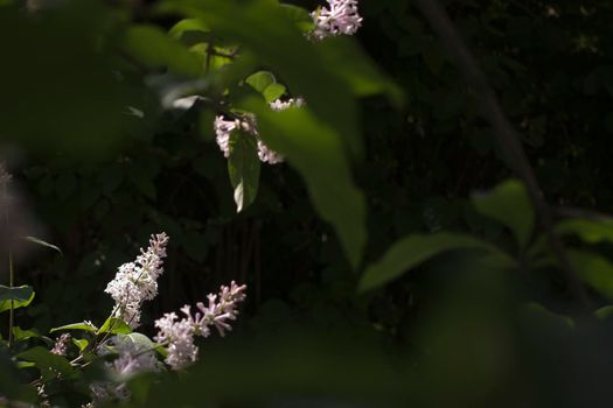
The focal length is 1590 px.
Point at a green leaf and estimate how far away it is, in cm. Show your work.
Location: (318, 169)
Edges: (253, 99), (364, 244)
Apparent size = sqrt((364 - 253)^2 + (244 - 99)^2) = 183 px
Physical size ≈ 8.0 cm
Distance = focal length * physical size / apparent size = 1590 * 8.0 / 183 = 69.5 cm
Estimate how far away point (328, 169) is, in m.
0.686
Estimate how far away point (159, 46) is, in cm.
71.9
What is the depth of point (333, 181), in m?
0.691
